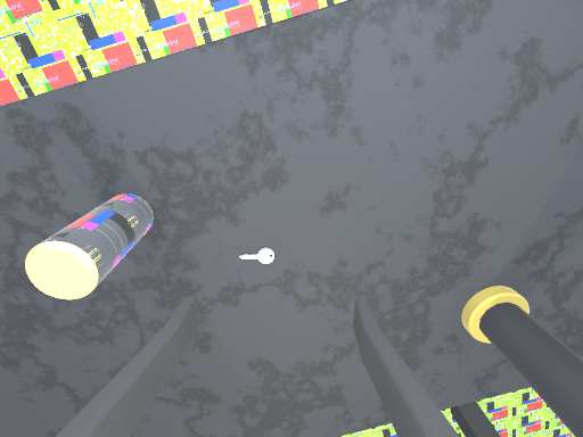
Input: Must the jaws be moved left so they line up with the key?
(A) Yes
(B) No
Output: A
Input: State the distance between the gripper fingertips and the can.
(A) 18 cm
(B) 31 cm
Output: A
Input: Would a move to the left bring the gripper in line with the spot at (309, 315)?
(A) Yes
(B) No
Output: B
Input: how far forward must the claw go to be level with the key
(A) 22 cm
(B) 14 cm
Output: A
